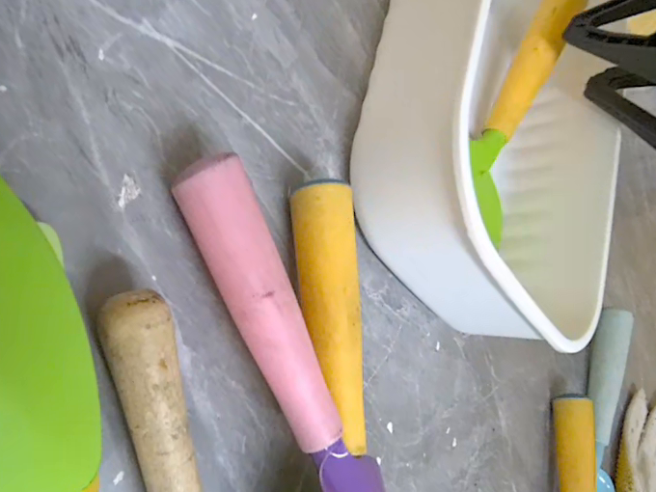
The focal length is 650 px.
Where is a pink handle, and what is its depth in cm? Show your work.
Pixel: (221, 210)
Edge pixels: (200, 162), (327, 448)
Apparent size = √((327 - 200)² + (448 - 162)²) = 313 px
Real size ≈ 10.2 cm
Depth = focal length · real size / apparent size = 650 · 10.2 / 313 = 21.2 cm
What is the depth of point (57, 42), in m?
0.197
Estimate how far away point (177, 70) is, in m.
0.230
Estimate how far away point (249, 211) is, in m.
0.216
